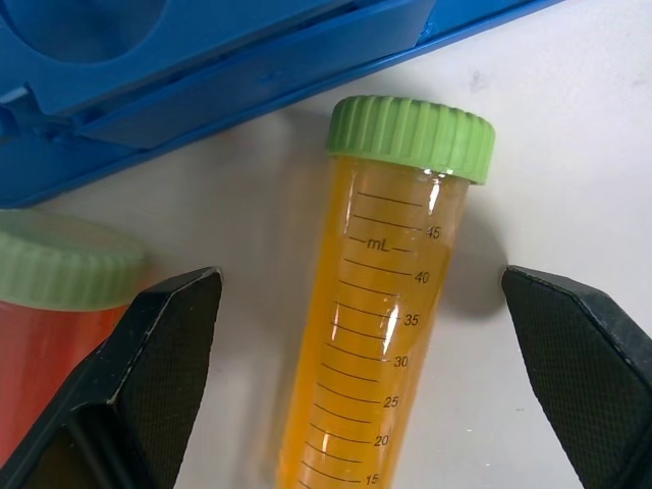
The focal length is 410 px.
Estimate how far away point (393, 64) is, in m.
0.098
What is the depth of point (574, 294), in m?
0.072
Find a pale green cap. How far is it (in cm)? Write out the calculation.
Location: (438, 138)
Opposite edges: (331, 119), (492, 150)
Apparent size = sqrt((492 - 331)**2 + (150 - 119)**2) = 164 px
Real size ~ 3.4 cm
Depth = focal length * real size / apparent size = 410 * 3.4 / 164 = 8.5 cm
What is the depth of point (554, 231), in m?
0.101
